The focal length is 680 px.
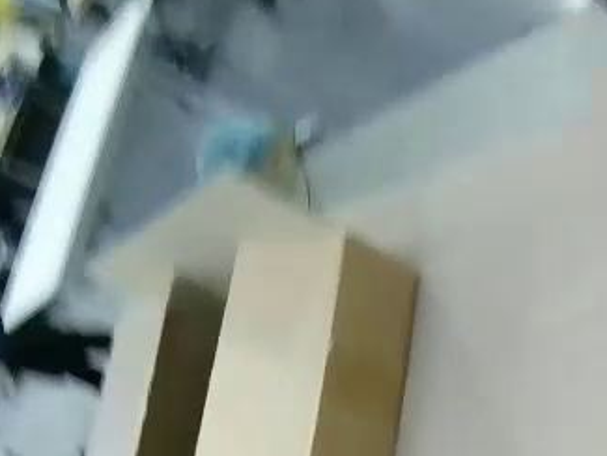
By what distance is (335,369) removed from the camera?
574 millimetres

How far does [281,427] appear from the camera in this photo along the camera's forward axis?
1.861ft

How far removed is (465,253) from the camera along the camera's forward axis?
0.66 meters

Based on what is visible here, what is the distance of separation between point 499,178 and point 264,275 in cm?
25.2

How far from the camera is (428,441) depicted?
1.970 feet

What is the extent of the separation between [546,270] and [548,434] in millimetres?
142

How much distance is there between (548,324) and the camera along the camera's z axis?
1.771ft

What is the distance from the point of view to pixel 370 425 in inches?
23.05

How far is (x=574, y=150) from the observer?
581mm

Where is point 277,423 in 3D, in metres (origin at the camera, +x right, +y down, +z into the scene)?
(-0.021, 0.167, 0.570)

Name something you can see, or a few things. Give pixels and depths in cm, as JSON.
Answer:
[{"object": "box", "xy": [281, 384], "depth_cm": 58.7}]

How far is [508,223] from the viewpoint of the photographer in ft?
2.05

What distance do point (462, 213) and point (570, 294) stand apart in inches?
7.25

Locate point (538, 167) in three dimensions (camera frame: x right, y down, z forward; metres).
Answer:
(0.221, -0.061, 0.616)
